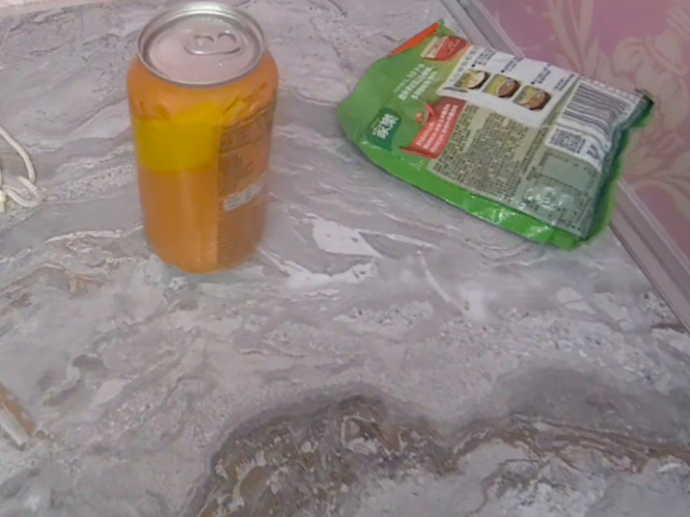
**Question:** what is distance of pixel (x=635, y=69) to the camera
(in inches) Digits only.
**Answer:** 18.3

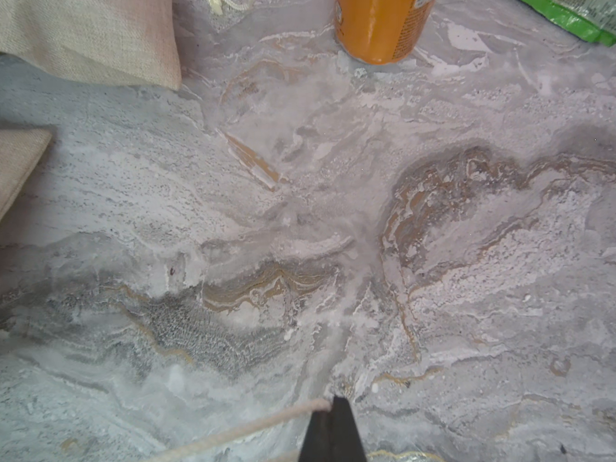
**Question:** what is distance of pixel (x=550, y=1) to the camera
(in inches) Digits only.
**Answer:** 9.4

